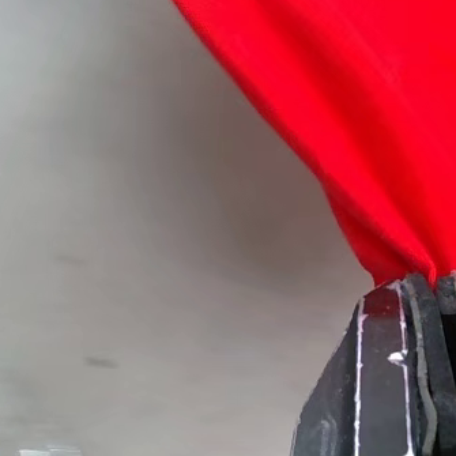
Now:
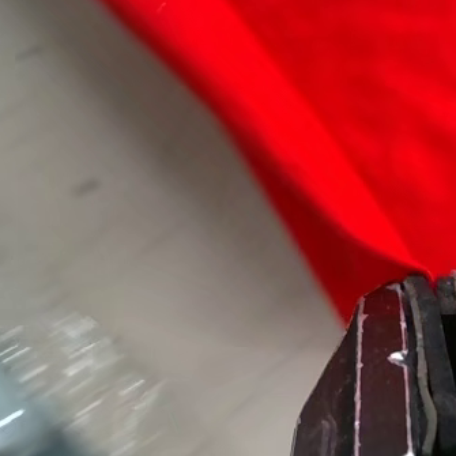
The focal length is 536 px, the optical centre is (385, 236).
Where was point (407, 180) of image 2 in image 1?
hidden
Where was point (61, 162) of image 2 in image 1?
[82, 341]
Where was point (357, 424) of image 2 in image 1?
on the gripper
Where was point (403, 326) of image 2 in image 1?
on the gripper
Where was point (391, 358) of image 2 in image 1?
on the gripper
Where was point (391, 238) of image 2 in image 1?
hidden
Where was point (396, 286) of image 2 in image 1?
on the gripper
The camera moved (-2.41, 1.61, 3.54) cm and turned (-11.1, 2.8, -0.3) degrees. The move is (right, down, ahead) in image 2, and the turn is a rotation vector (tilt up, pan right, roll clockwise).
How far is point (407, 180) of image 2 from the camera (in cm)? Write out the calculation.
Same point in image 1: hidden, so can't triangulate
Depth ~ 11.4 cm
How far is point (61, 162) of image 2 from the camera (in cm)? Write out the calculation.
Same point in image 1: (82, 341)
Lens distortion: small
Without the rotation = (82, 341) rotated by (11.1, -2.8, 0.3) degrees = (52, 236)
Shift in y = 236 - 162 = 74 px
Pixels from centre = 236 - 236 = 0 px
Depth = (focal length * move down - pixels from centre * move ahead) / shift = (536 * 1.61 - 0 * 3.54) / 74 = (862.96 - 0) / 74 = 862.96 / 74 = 11.7 cm
